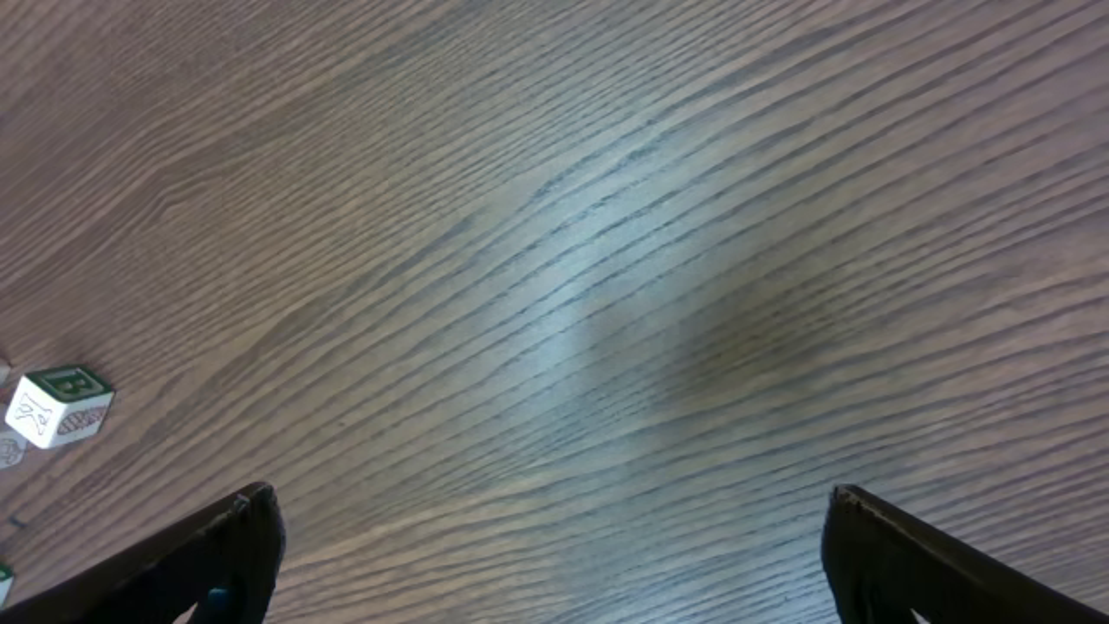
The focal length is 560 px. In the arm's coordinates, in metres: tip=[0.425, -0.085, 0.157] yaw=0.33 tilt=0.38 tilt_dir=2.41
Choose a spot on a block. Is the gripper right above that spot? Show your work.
Block: pixel (63, 397)
Going straight down, the gripper lands at: (620, 350)
Gap right in the image ≈ -0.290 m
Gap up in the image ≈ -0.033 m
Image right, in the arm's axes = (cos(yaw), sin(yaw)) = (cos(0.33), sin(0.33)) = (0.946, 0.324)
Image up, in the arm's axes = (-sin(yaw), cos(yaw)) = (-0.324, 0.946)
Move = gap right * image right + gap up * image up = -0.290 * (0.946, 0.324) + (-0.033) * (-0.324, 0.946) = (-0.264, -0.125) m
Target = tip + move = (0.425, -0.085) + (-0.264, -0.125) = (0.161, -0.210) m
Length of the move = sqrt((-0.264)^2 + (-0.125)^2) = 0.292 m
Lined up (within 0.02 m)? 0.292 >= 0.02, so no
